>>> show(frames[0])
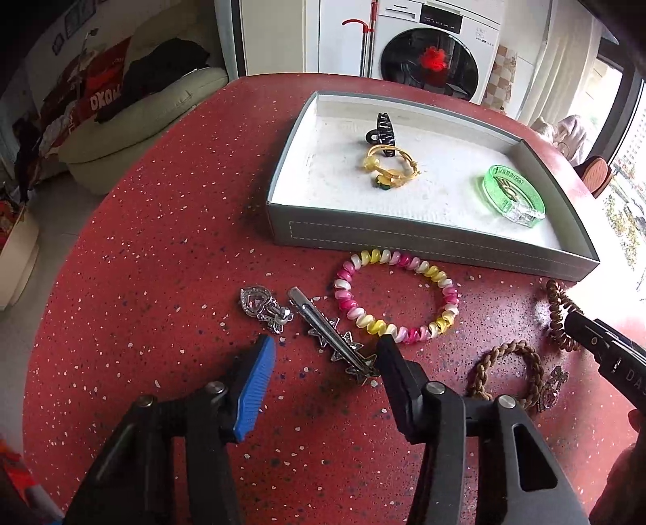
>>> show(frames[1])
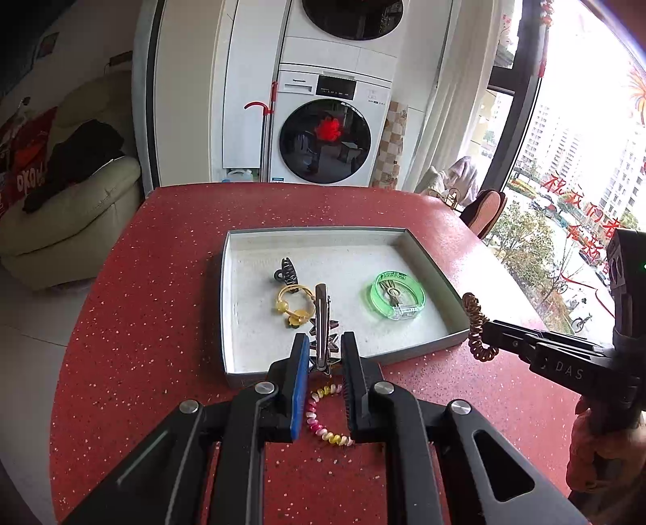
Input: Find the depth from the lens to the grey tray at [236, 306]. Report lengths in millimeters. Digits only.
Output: 276
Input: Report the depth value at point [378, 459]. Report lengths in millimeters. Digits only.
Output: 178
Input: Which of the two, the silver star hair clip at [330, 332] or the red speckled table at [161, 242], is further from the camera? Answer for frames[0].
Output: red speckled table
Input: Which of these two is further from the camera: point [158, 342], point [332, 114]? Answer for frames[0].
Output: point [332, 114]
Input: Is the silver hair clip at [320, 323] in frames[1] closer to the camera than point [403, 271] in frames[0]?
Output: Yes.
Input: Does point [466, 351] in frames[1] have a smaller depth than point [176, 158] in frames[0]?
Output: No.
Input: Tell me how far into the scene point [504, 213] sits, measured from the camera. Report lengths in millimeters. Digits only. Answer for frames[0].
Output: 178
